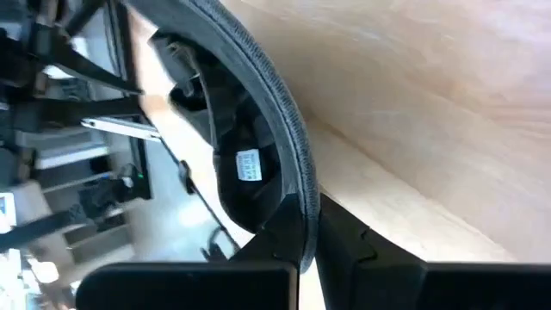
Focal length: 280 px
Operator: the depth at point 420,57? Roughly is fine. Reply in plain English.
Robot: From the lens, point 420,57 is about 129 mm away.
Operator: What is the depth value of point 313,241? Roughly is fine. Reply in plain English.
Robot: Measured from the camera, point 313,241 is 89 mm away.
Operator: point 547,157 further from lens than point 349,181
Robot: No.
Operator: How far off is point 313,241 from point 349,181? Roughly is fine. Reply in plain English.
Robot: The real-world distance between point 349,181 and point 313,241 is approximately 106 mm.
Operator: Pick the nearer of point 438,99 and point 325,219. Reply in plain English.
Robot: Checking point 438,99 against point 325,219, the one with less depth is point 325,219.
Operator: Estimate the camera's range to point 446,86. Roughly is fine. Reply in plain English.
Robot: Point 446,86 has a depth from the camera of 124 mm.
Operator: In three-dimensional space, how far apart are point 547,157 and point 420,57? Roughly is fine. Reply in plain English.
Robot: Measured in 3D, the distance from point 547,157 to point 420,57 is 64 mm.
